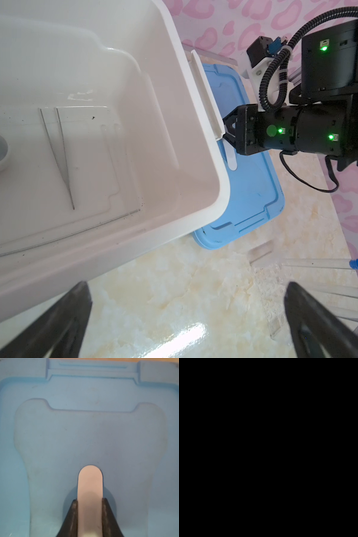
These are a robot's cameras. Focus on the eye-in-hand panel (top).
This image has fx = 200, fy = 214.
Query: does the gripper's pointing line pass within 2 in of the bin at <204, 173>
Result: Yes.
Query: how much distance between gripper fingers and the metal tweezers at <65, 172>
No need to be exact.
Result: Around 25 cm, I'd say.
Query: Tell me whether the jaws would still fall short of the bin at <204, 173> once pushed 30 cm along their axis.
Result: No.
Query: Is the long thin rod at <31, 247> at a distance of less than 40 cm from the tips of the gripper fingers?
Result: Yes.
